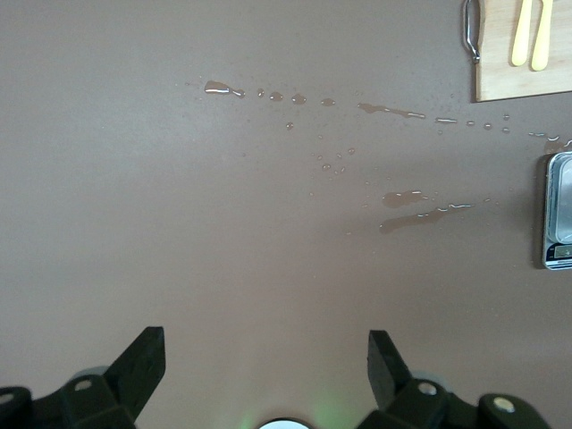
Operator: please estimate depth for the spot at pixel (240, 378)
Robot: Approx. 67.2 centimeters
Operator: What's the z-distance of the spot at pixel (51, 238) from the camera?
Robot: Approx. 60.6 centimeters
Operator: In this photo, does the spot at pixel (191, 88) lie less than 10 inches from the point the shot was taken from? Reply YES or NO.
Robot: NO
